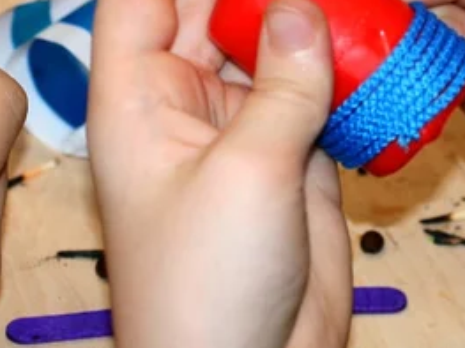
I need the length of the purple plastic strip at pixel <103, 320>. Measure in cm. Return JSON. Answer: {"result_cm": 11.3}
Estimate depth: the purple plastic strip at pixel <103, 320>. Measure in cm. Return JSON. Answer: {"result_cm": 57.7}
